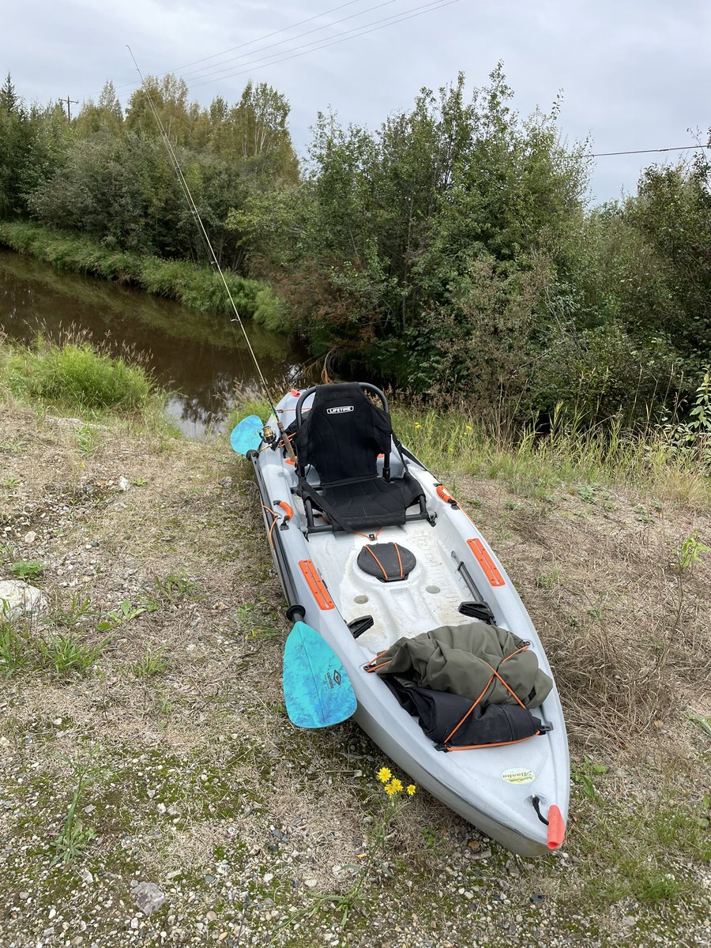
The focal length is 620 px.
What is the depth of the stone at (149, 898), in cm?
211.9
